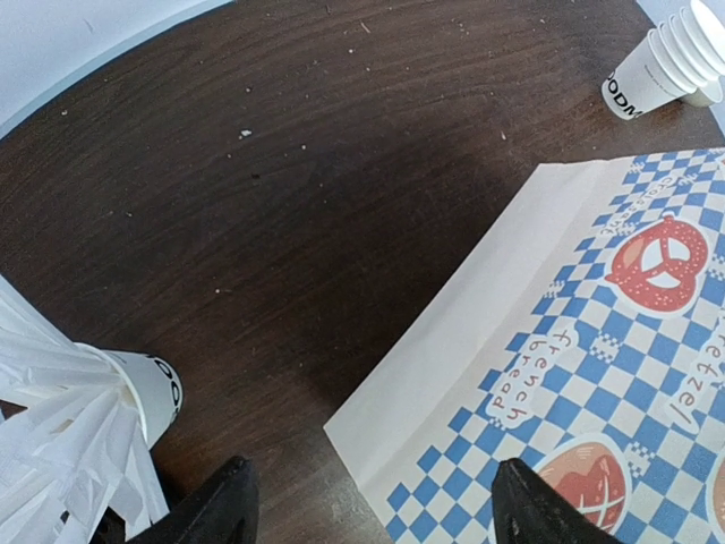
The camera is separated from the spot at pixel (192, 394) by 0.280 m.
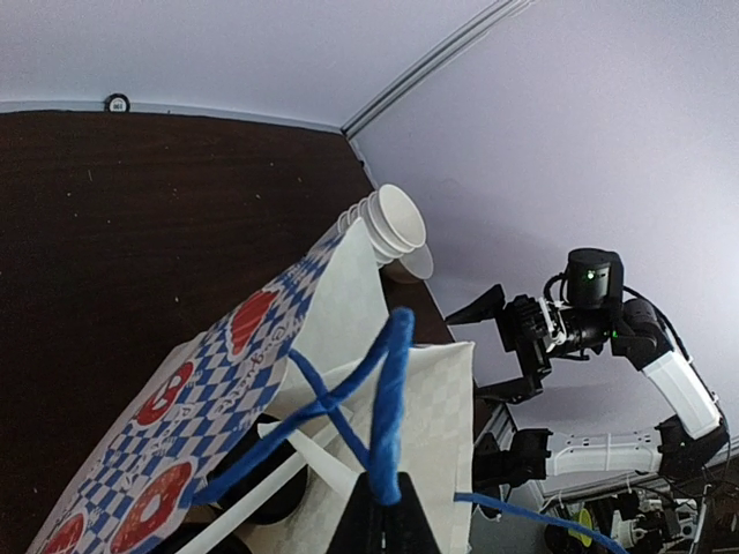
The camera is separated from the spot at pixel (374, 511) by 0.073 m.
